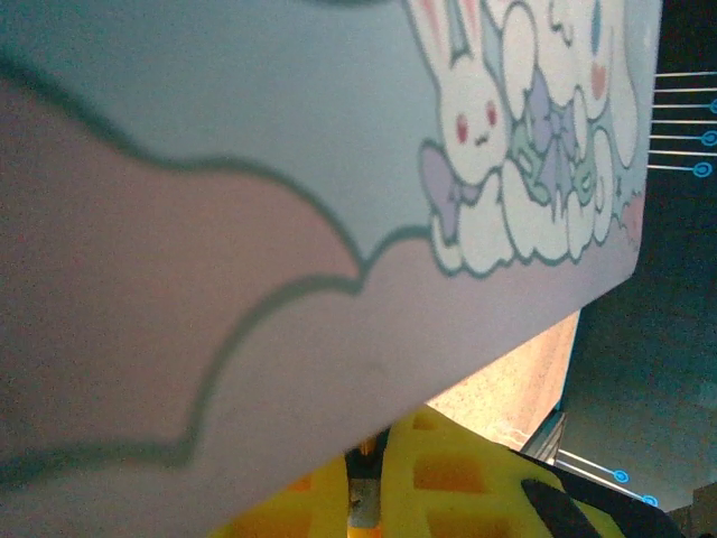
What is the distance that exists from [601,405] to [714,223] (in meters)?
0.28

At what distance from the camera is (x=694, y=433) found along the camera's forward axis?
0.56 metres

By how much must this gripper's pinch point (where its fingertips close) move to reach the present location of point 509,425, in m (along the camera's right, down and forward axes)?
(0.143, 0.116, 0.322)

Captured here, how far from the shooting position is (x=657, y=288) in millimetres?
564

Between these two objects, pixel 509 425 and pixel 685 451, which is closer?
pixel 509 425

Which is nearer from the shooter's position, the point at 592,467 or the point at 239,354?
the point at 239,354

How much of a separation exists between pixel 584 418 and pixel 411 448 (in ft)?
2.23

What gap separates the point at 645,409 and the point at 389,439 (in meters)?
0.66

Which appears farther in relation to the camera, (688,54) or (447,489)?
(688,54)

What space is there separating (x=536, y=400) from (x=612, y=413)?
215 millimetres

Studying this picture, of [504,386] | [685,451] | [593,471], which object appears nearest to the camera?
[504,386]

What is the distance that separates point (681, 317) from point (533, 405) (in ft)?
0.81

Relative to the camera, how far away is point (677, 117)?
0.53 meters

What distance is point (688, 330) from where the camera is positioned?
54.8 centimetres

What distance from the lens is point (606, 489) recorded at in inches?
3.80

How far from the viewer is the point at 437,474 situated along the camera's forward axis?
0.226ft

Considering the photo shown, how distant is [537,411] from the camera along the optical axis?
0.50 m

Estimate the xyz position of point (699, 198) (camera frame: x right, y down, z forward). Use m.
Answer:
(0.418, -0.085, 0.528)

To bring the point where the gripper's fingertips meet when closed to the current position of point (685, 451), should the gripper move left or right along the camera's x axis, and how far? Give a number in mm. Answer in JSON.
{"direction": "right", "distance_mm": 425}

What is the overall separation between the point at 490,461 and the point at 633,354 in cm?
63.8

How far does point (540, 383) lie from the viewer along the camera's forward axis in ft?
1.57

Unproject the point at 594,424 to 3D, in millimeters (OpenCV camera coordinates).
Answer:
(343, 227, 628)

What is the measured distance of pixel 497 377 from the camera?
355 millimetres

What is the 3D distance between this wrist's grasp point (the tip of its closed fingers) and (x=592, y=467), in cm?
69.3

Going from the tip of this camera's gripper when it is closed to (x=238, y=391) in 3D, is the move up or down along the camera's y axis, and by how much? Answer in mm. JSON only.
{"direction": "up", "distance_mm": 23}

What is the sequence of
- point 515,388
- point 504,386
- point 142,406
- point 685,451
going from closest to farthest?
point 142,406 < point 504,386 < point 515,388 < point 685,451

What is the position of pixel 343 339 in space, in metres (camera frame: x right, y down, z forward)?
(-0.002, 0.008, 0.048)
